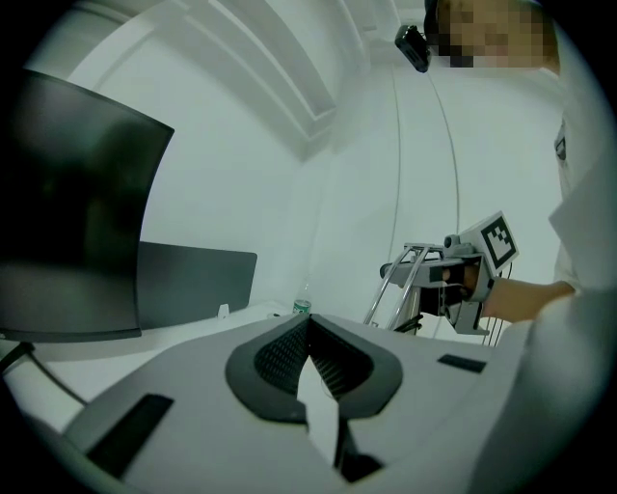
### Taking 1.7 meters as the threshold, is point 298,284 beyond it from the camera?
no

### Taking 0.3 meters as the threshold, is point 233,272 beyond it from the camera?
yes

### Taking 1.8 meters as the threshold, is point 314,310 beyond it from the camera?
no

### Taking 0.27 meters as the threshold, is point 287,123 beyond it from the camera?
yes

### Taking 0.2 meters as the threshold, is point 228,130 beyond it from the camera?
yes

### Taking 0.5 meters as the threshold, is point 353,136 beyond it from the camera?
yes

